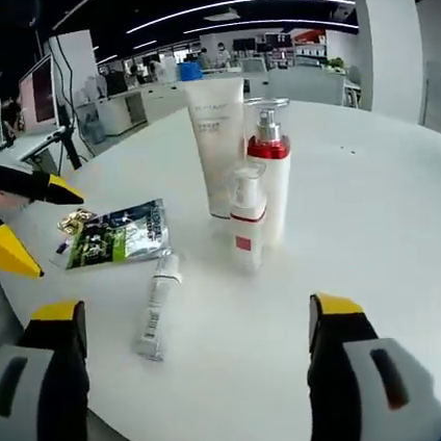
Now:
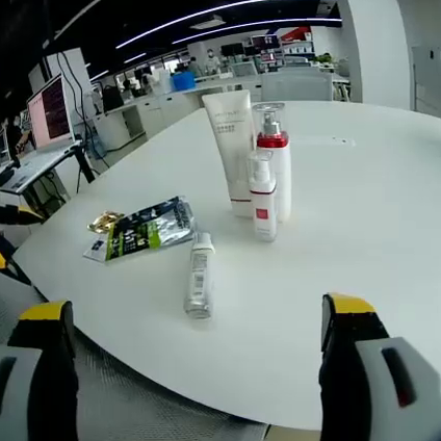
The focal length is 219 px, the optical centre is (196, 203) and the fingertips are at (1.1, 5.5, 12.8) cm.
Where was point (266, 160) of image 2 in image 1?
[256, 178]
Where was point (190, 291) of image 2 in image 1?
[142, 331]
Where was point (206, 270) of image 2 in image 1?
[165, 306]
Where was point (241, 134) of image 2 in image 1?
[228, 136]
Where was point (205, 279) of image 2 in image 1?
[161, 318]
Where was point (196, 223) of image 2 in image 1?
[168, 236]
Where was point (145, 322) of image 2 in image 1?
[95, 352]
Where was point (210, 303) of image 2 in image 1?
[163, 348]
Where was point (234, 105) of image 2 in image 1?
[221, 97]
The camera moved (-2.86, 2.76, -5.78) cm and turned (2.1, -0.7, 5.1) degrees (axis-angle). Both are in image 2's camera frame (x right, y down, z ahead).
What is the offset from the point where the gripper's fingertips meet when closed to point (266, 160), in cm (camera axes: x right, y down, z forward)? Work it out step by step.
Match in image 1: (256, 178)
Lens distortion: small
Without the rotation = (256, 178) rotated by (-2.1, 0.7, -5.1) degrees = (257, 181)
Parallax in y = 181 - 160 = 21 px
Pixels from centre = 181 - 203 = -22 px
Depth = (focal length * move down - pixels from centre * move ahead) / parallax = (219 * 2.76 - (-22) * (-5.78)) / 21 = (604.44 - 127.16) / 21 = 477.28 / 21 = 22.7 cm
Right of the camera ≈ 7.6 cm
Down from the camera ≈ -4.7 cm
Offset = (right, down, depth) - fingertips = (7.6, -4.7, 22.7) - (1.1, 5.5, 12.8) = (6.5, -10.2, 9.9) cm
Would the fingertips close on that exact spot? no
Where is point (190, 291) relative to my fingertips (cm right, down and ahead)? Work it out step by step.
Match in image 1: (142, 331)
Lens distortion: too large to triangulate
Depth by eye ≈ 21.4 cm
Right of the camera ≈ -0.6 cm
Down from the camera ≈ 9.1 cm
Offset = (right, down, depth) - fingertips = (-0.6, 9.1, 21.4) - (1.1, 5.5, 12.8) = (-1.7, 3.6, 8.6) cm
Would the fingertips close on that exact spot? no
